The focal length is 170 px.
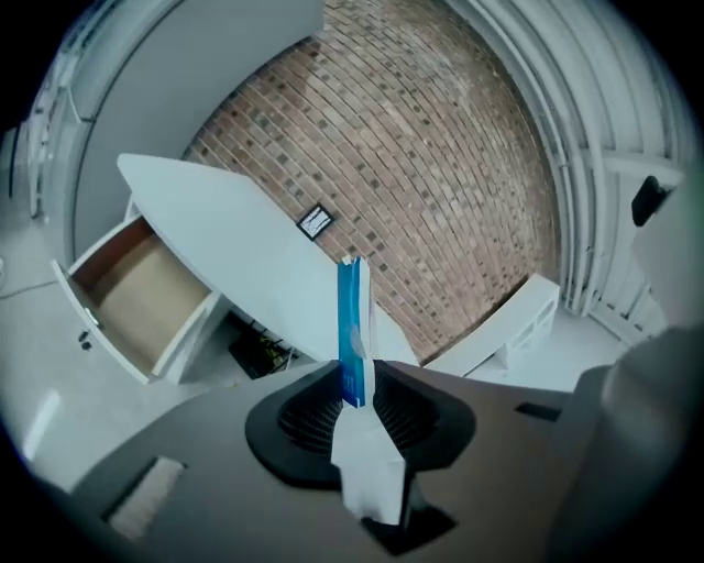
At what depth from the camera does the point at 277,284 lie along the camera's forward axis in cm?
35.2

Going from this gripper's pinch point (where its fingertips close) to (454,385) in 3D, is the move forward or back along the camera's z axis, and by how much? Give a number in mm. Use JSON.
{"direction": "back", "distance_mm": 47}

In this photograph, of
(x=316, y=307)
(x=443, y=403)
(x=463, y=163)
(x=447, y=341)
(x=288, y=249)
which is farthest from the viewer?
(x=447, y=341)

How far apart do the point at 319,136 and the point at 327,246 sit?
527 mm

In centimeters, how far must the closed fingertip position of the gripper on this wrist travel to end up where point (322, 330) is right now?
28.5

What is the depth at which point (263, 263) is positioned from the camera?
355 millimetres

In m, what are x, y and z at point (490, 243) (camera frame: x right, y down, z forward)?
(0.906, -0.246, 0.938)

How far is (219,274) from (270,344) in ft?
3.013

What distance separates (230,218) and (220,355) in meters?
0.782

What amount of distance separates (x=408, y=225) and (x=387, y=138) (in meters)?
0.449

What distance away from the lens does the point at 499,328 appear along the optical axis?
1.041 metres

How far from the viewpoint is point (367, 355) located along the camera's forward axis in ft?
0.337

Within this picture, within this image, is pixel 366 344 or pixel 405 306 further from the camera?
pixel 405 306

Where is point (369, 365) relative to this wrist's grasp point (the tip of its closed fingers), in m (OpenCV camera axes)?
(0.000, 0.003, -0.008)

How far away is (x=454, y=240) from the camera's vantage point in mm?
900

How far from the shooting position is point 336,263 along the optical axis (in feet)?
2.864

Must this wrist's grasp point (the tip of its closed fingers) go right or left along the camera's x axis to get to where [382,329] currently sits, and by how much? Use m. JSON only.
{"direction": "right", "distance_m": 0.112}

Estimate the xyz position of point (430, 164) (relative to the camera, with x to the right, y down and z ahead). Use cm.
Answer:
(37.8, -58.7, 70.5)

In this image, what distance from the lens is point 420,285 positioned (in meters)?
1.003

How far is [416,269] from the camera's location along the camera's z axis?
951 millimetres

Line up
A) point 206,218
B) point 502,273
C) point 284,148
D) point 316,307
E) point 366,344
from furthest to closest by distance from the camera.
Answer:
1. point 502,273
2. point 284,148
3. point 316,307
4. point 206,218
5. point 366,344

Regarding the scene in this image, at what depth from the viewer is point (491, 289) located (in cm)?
111.4

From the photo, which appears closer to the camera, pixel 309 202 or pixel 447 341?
pixel 309 202

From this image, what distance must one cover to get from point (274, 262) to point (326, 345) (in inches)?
9.54

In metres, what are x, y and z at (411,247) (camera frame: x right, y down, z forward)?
(0.309, -0.177, 0.890)

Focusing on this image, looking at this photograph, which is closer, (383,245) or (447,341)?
(383,245)

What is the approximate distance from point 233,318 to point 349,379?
3.486ft
